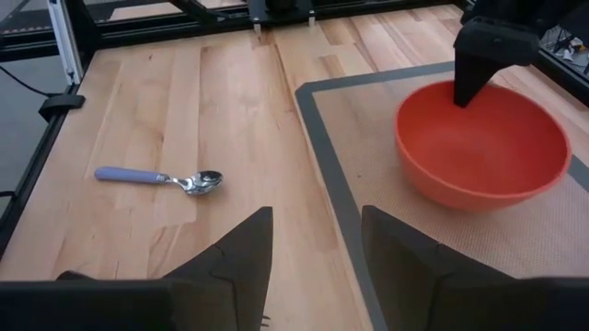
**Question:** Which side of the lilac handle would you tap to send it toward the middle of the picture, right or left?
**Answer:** left

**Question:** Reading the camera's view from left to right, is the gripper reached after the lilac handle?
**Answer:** yes

